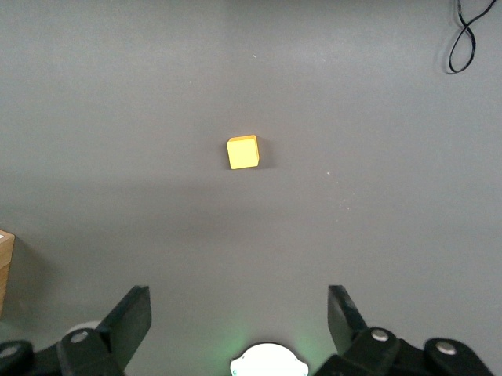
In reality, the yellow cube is 2.0 inches wide.
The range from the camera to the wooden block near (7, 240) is 26.2 inches.
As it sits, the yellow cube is 2.1 inches tall.
